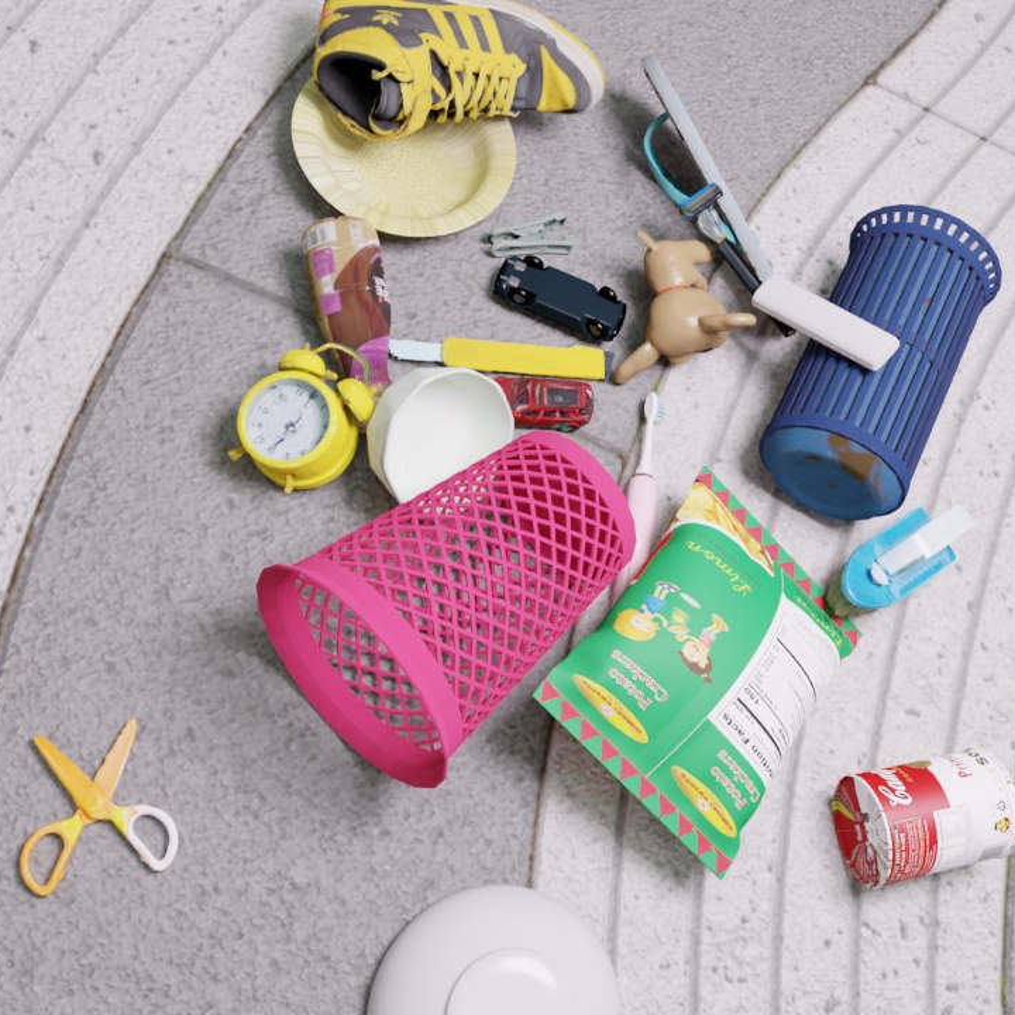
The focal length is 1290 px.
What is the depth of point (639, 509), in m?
1.035
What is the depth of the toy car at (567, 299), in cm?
108.9
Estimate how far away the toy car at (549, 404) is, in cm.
105.3
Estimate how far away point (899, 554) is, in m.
1.032
